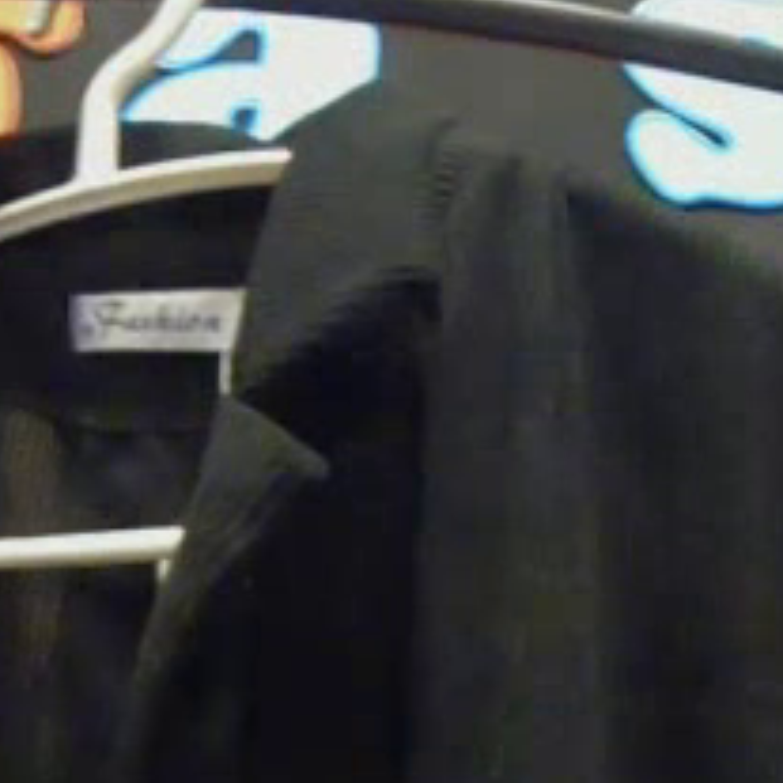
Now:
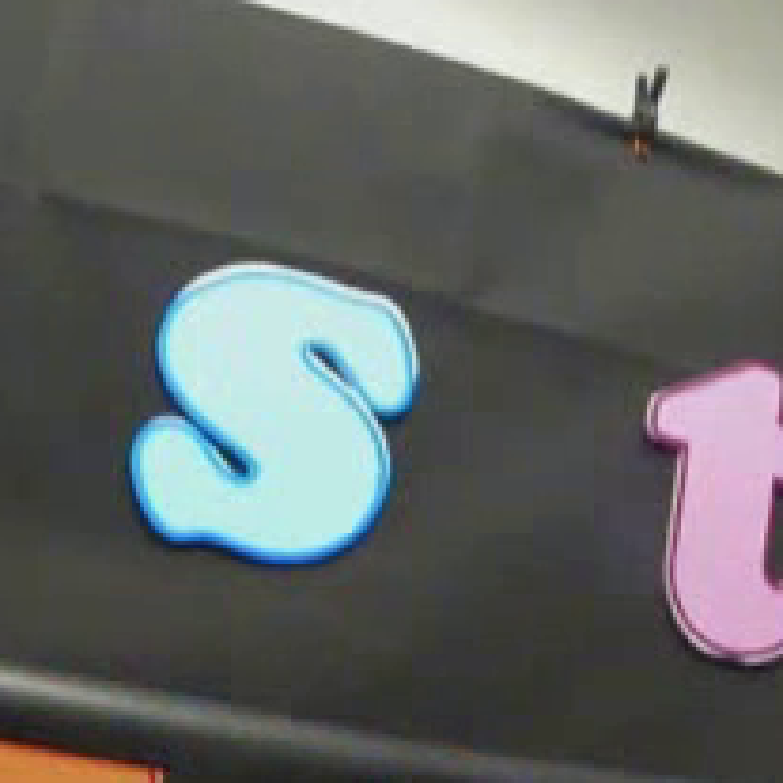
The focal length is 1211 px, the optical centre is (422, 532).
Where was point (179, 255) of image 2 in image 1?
out of view
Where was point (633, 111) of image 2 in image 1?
out of view
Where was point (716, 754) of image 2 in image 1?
out of view
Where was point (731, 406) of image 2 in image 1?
out of view
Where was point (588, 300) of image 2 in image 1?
out of view
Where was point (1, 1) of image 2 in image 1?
out of view
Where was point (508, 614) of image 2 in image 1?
out of view
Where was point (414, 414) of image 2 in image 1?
out of view
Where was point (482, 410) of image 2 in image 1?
out of view
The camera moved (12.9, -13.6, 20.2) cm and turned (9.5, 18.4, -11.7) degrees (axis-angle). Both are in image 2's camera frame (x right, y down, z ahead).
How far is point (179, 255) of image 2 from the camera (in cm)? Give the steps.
In image 1: out of view, so can't triangulate
Estimated depth ≈ 96.7 cm
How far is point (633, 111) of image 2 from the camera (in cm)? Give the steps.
In image 1: out of view, so can't triangulate
Estimated depth ≈ 127.6 cm
